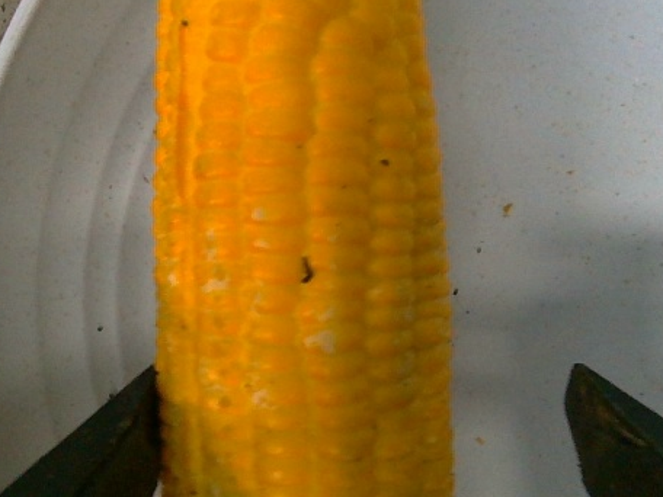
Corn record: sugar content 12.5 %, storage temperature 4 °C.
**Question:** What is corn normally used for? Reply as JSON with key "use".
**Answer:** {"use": "eating"}

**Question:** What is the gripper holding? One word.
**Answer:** Nothing

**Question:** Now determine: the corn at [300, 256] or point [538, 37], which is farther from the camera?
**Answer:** point [538, 37]

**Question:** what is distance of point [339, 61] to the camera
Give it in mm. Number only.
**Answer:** 76

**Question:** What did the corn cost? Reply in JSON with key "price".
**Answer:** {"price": "can't tell from the photo"}

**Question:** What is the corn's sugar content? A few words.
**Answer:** 12.5 % sugar

